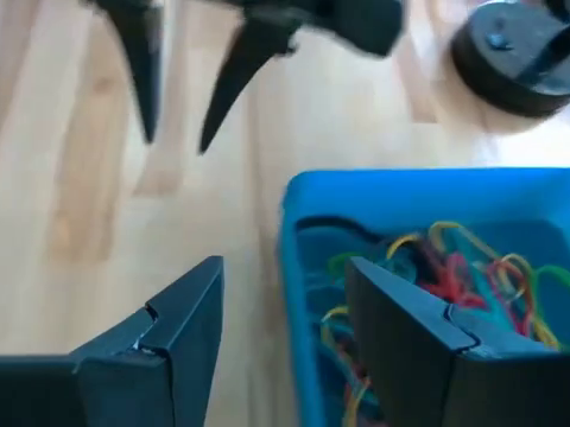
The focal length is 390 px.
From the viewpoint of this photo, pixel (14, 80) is 286 mm away.
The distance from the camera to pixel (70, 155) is 269 mm.
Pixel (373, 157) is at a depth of 323 mm.
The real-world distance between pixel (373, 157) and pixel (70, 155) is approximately 235 mm.
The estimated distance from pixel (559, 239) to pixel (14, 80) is 452 mm.
